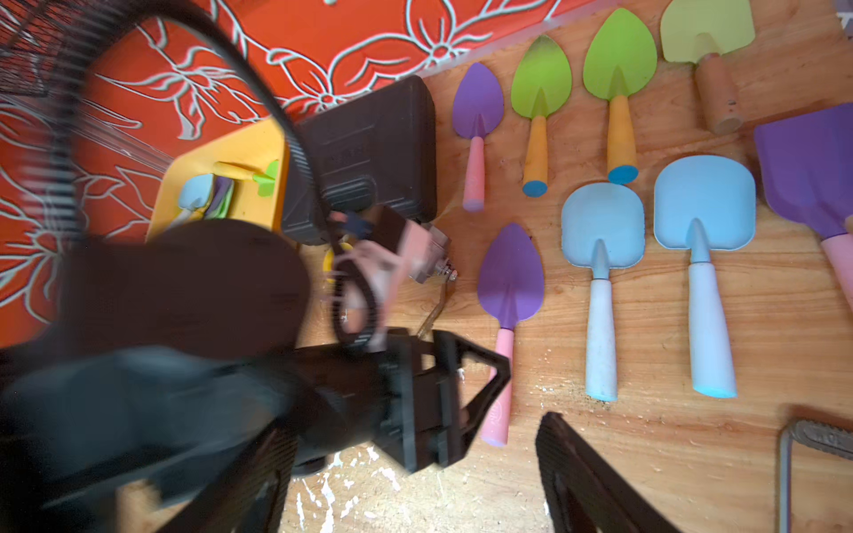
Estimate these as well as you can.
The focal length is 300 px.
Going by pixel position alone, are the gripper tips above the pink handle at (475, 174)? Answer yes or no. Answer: No.
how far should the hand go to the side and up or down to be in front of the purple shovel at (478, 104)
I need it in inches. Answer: 3.2 in right, then 3.3 in up.
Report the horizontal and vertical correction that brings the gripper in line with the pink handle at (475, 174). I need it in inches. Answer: 2.7 in right, then 0.5 in up.
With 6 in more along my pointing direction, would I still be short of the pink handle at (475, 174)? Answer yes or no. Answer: Yes.
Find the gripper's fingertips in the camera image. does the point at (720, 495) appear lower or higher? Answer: Lower.
